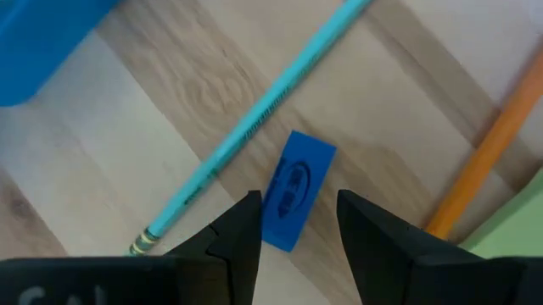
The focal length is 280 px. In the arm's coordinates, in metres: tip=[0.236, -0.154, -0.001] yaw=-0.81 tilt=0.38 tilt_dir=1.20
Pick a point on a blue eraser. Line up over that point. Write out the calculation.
Blue eraser: at (295, 188)
Where the gripper would land: (300, 200)
Gap right in the image ≈ -0.002 m
Gap up in the image ≈ 0.005 m
Image right, in the arm's axes = (cos(yaw), sin(yaw)) = (cos(-0.81), sin(-0.81)) = (0.689, -0.724)
Image up, in the arm's axes = (-sin(yaw), cos(yaw)) = (0.724, 0.689)
Move = gap right × image right + gap up × image up = -0.002 × (0.689, -0.724) + 0.005 × (0.724, 0.689) = (0.002, 0.005) m
New position = tip + move = (0.236, -0.154) + (0.002, 0.005) = (0.238, -0.149) m
Length of the move = √(0.002² + 0.005²) = 0.005 m
Already lined up (within 0.02 m)? 0.005 < 0.02, so yes
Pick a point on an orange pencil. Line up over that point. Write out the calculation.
Orange pencil: at (487, 152)
Where the gripper would land: (300, 200)
Gap right in the image ≈ 0.072 m
Gap up in the image ≈ 0.019 m
Image right, in the arm's axes = (cos(yaw), sin(yaw)) = (cos(-0.81), sin(-0.81)) = (0.689, -0.724)
Image up, in the arm's axes = (-sin(yaw), cos(yaw)) = (0.724, 0.689)
Move = gap right × image right + gap up × image up = 0.072 × (0.689, -0.724) + 0.019 × (0.724, 0.689) = (0.063, -0.039) m
New position = tip + move = (0.236, -0.154) + (0.063, -0.039) = (0.299, -0.193) m
Length of the move = √(0.063² + (-0.039)²) = 0.074 m
Already lined up (within 0.02 m)? 0.074 ≥ 0.02, so no
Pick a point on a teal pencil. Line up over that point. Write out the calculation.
Teal pencil: at (254, 127)
Where the gripper would land: (300, 200)
Gap right in the image ≈ -0.021 m
Gap up in the image ≈ 0.031 m
Image right, in the arm's axes = (cos(yaw), sin(yaw)) = (cos(-0.81), sin(-0.81)) = (0.689, -0.724)
Image up, in the arm's axes = (-sin(yaw), cos(yaw)) = (0.724, 0.689)
Move = gap right × image right + gap up × image up = -0.021 × (0.689, -0.724) + 0.031 × (0.724, 0.689) = (0.008, 0.037) m
New position = tip + move = (0.236, -0.154) + (0.008, 0.037) = (0.244, -0.117) m
Length of the move = √(0.008² + 0.037²) = 0.038 m
Already lined up (within 0.02 m)? 0.038 ≥ 0.02, so no
